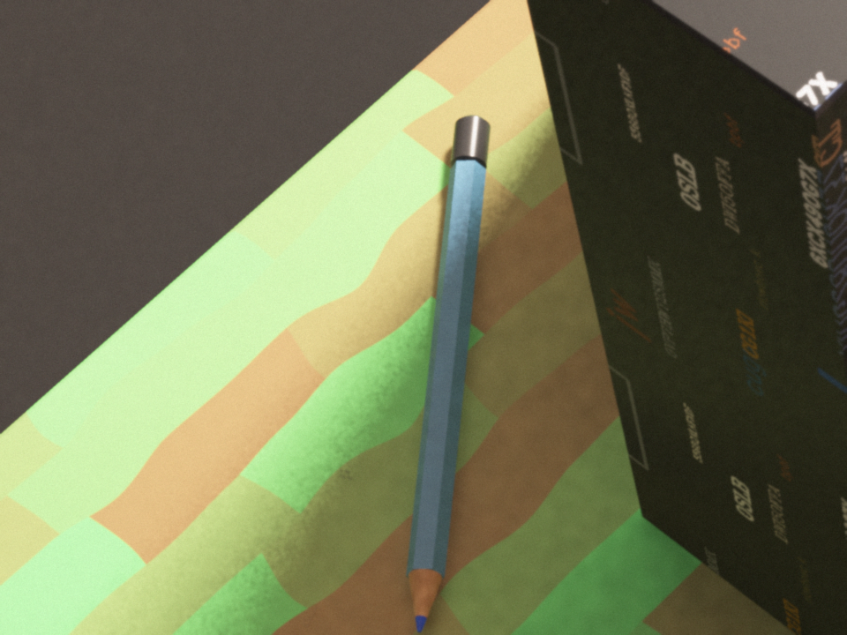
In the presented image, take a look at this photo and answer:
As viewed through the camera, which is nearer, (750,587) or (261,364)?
(750,587)

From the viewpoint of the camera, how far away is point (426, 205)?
2.518ft

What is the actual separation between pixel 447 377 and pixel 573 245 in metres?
0.044

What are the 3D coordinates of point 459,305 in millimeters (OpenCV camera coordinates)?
(7, -2, 744)

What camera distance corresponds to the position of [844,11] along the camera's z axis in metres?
0.533

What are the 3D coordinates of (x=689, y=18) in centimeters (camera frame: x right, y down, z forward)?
(4.0, -4.5, 53.7)

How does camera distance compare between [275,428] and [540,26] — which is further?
[275,428]

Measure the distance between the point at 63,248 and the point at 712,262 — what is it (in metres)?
1.077

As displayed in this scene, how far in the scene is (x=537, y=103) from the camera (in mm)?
777

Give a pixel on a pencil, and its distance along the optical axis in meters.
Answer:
(447,364), 0.737 meters

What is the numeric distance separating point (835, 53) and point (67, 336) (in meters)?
1.117

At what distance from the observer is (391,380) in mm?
746

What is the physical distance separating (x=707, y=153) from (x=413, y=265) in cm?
20.2

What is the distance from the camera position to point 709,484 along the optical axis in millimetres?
674

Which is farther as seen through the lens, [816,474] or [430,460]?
[430,460]

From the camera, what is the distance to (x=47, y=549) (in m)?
0.737

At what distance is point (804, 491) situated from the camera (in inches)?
25.16

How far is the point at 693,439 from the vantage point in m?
0.663
